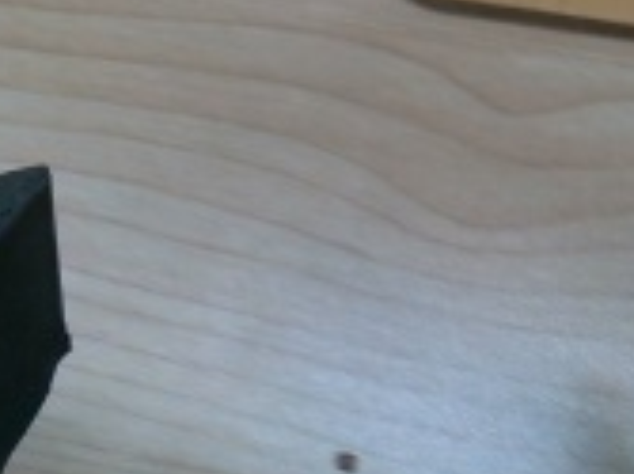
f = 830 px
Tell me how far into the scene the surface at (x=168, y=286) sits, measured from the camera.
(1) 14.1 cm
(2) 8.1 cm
1
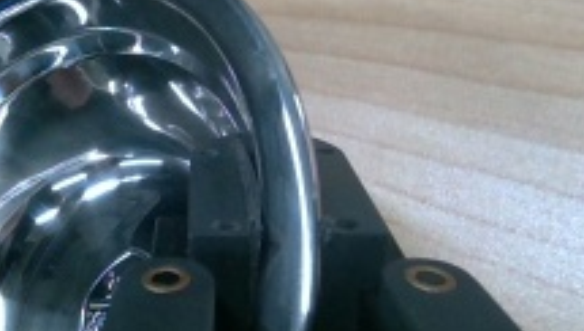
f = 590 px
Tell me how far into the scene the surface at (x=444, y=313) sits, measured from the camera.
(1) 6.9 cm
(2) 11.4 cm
1
